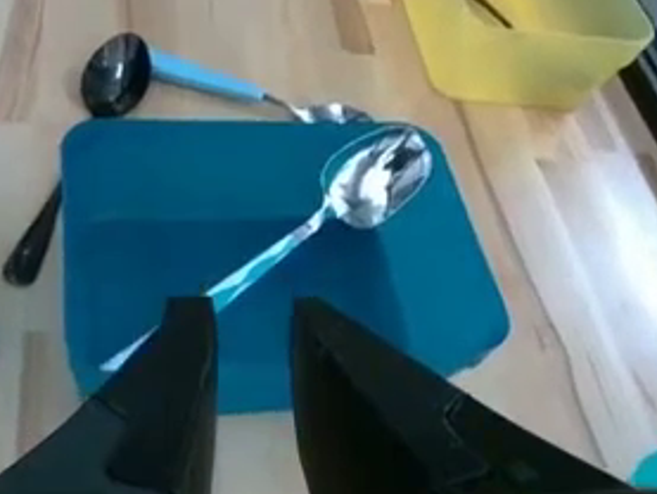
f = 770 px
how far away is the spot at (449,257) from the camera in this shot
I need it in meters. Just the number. 0.377
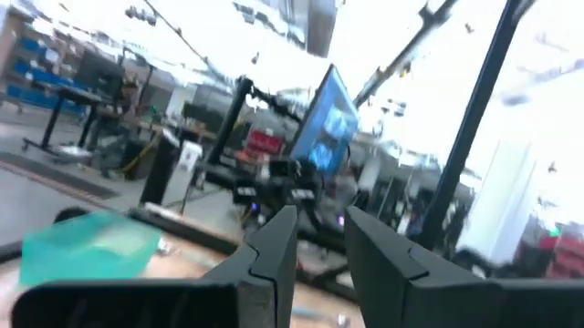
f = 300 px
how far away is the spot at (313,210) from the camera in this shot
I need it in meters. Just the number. 0.618
